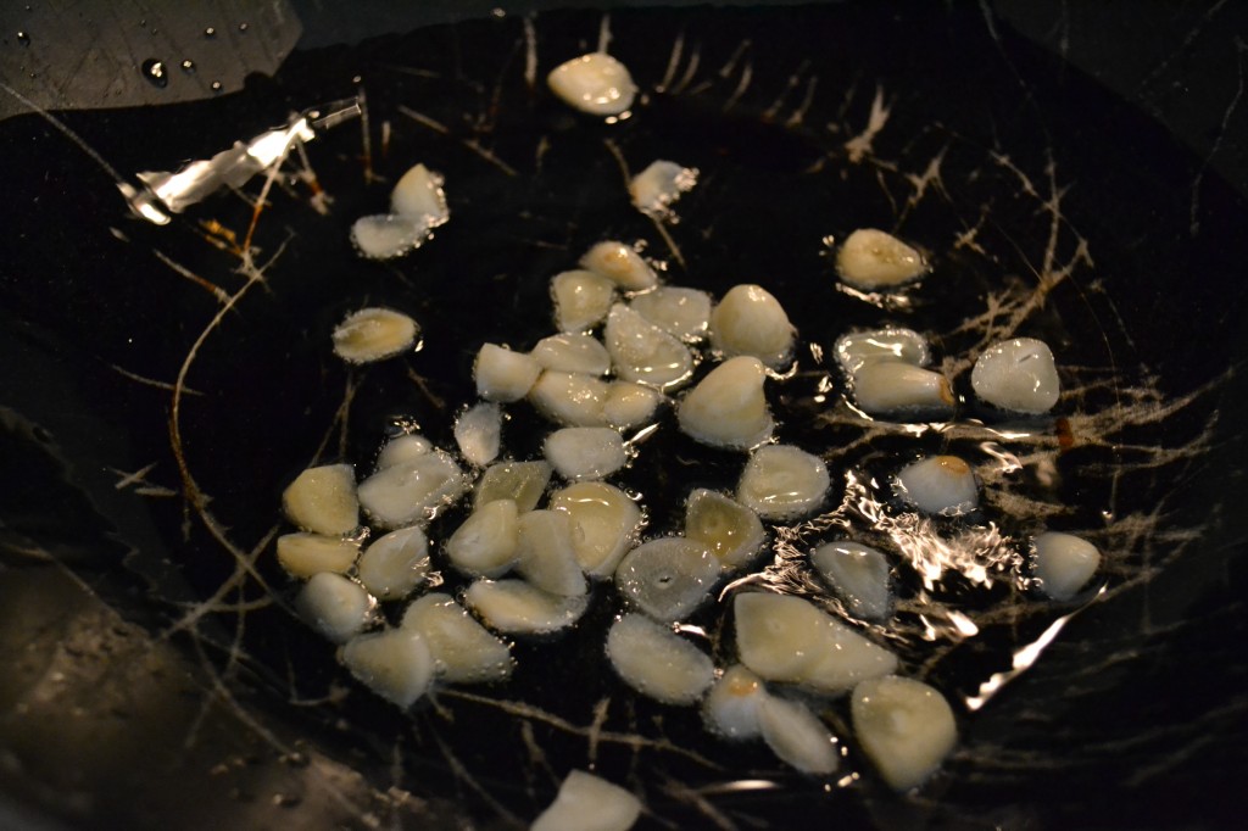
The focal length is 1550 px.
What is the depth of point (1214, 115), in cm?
33.2
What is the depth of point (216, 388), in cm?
30.3
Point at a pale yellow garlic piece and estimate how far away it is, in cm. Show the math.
Location: (458, 641)
Edges: (412, 603), (502, 679)
Size in pixels = sqrt((502 - 412)^2 + (679 - 603)^2) = 118 px
True size ≈ 2.0 cm
Distance from the camera = focal length * true size / size in pixels = 1550 * 2.0 / 118 = 26.3 cm
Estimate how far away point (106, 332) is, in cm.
30.1
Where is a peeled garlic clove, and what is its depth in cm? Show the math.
Location: (523, 607)
Edges: (464, 600), (584, 613)
Size in pixels = sqrt((584 - 464)^2 + (613 - 600)^2) = 121 px
True size ≈ 2.1 cm
Distance from the camera = focal length * true size / size in pixels = 1550 * 2.1 / 121 = 26.9 cm
